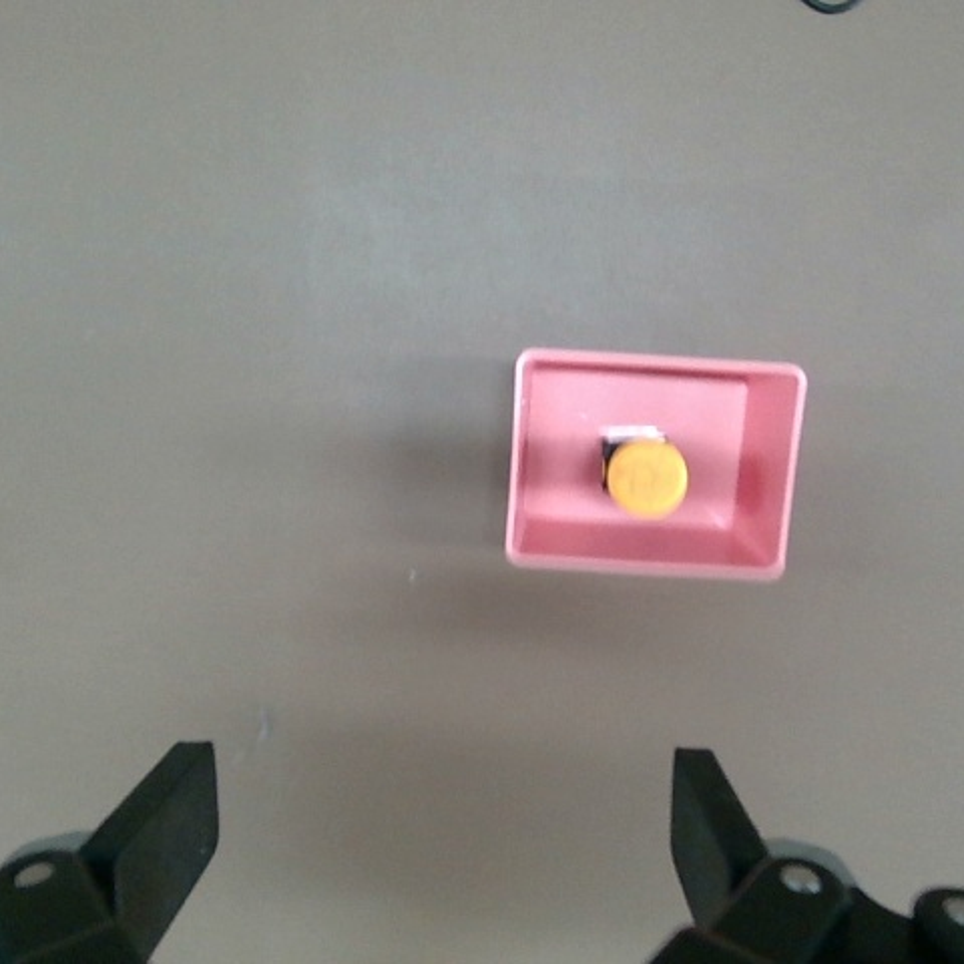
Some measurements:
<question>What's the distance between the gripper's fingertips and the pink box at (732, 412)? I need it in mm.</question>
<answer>344 millimetres</answer>
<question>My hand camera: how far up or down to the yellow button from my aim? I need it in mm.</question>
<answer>up: 38 millimetres</answer>
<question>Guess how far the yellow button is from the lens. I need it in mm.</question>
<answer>382 millimetres</answer>
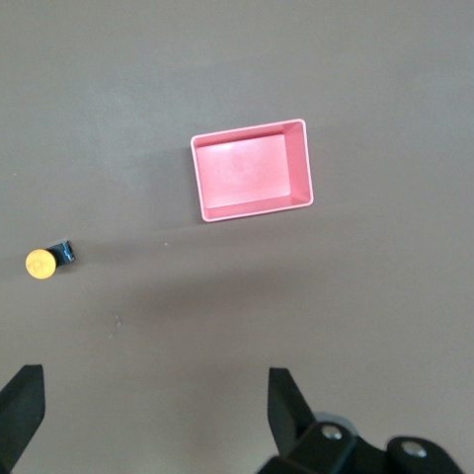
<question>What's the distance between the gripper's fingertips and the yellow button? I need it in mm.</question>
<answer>365 millimetres</answer>
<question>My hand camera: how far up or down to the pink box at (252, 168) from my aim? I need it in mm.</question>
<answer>up: 115 millimetres</answer>
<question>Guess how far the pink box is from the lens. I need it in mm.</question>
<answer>547 millimetres</answer>
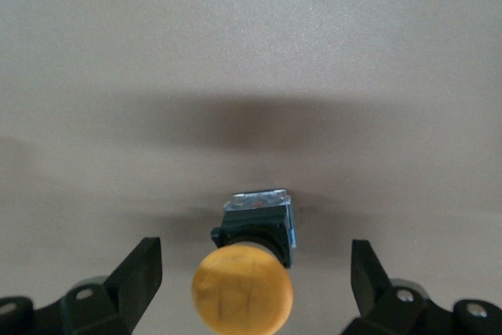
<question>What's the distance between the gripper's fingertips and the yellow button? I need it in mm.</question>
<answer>42 millimetres</answer>
